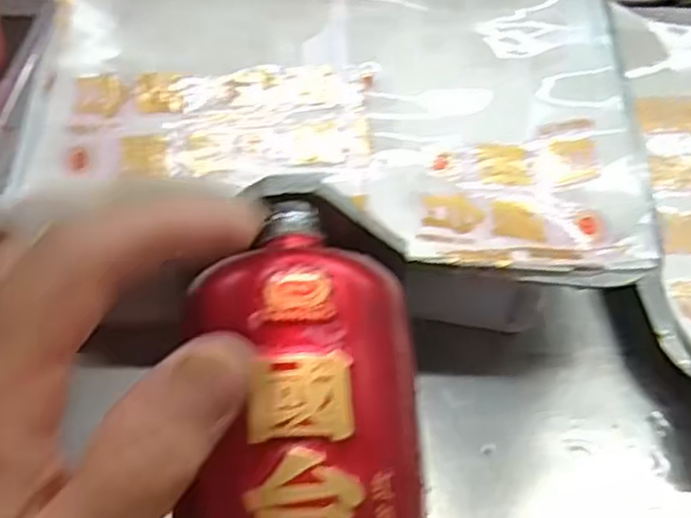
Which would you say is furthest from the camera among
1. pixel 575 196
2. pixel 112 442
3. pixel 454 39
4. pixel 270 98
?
pixel 454 39

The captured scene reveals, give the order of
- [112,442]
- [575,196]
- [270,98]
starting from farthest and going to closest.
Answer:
[270,98], [575,196], [112,442]

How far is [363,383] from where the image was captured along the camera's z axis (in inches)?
9.68

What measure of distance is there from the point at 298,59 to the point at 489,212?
6.27 inches

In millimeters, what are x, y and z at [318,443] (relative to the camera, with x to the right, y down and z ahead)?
(-8, 54, 216)

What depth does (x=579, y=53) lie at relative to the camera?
45.2 centimetres

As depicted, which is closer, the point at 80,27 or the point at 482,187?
the point at 482,187

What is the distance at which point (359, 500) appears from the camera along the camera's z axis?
0.214 meters

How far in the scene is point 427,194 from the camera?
38.8cm

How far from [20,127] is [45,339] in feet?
0.913

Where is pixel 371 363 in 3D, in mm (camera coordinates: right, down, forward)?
(9, 35, 251)

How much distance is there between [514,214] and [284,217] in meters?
0.143

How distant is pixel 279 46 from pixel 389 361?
26.4 cm

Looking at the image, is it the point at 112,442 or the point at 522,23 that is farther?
the point at 522,23

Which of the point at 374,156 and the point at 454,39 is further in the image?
the point at 454,39

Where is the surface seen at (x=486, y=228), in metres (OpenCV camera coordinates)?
(0.069, -0.015, 0.366)

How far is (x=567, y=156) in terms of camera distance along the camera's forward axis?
40.1cm

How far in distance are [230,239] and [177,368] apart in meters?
0.033

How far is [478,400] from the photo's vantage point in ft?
1.860

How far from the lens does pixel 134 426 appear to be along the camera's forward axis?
0.490 feet

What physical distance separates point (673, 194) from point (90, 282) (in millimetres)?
405

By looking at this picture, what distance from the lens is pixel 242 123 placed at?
0.413 meters

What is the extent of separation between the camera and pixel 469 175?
15.76 inches
